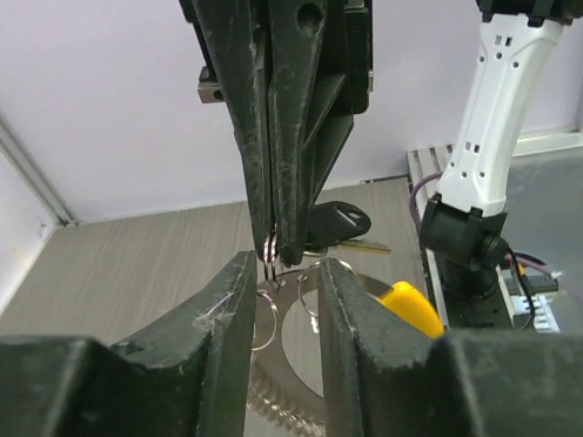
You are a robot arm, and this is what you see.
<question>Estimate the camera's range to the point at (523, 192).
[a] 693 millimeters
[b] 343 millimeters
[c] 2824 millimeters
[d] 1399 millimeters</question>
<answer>[a]</answer>
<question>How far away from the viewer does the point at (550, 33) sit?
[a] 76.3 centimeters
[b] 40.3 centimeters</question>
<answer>[b]</answer>
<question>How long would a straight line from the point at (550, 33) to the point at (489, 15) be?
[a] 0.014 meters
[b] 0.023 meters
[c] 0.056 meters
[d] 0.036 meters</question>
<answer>[c]</answer>
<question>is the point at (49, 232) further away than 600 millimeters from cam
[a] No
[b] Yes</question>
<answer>[b]</answer>
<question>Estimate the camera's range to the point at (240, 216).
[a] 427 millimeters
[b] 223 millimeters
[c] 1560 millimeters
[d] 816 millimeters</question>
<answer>[d]</answer>
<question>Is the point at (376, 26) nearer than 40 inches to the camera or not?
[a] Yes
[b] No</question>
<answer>[a]</answer>
